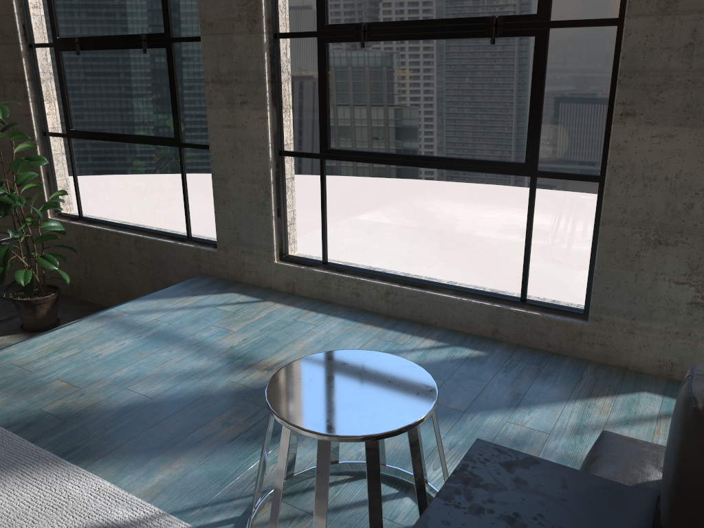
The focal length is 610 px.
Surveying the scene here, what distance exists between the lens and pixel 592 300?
269 cm

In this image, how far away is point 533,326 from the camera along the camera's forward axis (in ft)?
9.40

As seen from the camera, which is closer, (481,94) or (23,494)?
(23,494)

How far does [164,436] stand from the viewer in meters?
2.21

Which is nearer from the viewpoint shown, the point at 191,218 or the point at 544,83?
the point at 544,83

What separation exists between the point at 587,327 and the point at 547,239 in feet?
1.42

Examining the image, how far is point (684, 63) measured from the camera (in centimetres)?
227

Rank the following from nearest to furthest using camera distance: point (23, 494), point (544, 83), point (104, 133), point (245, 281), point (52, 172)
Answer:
point (23, 494) → point (544, 83) → point (245, 281) → point (104, 133) → point (52, 172)

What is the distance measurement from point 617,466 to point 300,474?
96 cm

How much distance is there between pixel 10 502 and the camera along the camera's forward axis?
1.87 metres

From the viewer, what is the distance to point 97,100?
4.18 m

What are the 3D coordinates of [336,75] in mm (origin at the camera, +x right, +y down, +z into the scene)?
(-80, -970, 3146)

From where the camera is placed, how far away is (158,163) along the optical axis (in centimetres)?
403

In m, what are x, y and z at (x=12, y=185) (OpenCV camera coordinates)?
(-2.73, -0.63, 4.90)

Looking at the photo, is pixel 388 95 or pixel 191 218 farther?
pixel 191 218

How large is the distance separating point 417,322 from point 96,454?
5.46 feet

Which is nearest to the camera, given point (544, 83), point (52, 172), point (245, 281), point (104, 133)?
point (544, 83)

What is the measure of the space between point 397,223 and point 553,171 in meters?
0.84

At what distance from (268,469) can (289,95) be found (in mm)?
2070

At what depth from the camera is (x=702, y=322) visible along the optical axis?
2.47 m

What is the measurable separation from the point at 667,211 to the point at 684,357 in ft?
2.04

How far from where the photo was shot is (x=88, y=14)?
400 cm

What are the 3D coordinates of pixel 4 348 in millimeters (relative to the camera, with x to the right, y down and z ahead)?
(-1861, 455, 3264)
